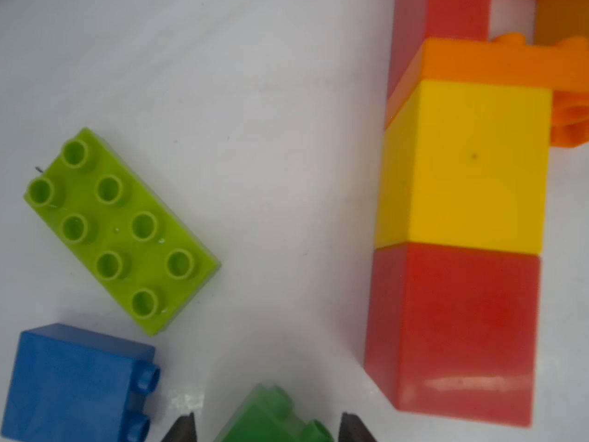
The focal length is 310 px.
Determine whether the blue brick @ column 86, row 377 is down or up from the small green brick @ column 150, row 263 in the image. Down
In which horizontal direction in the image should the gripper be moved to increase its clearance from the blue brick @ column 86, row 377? Right
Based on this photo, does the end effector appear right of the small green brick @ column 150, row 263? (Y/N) Y
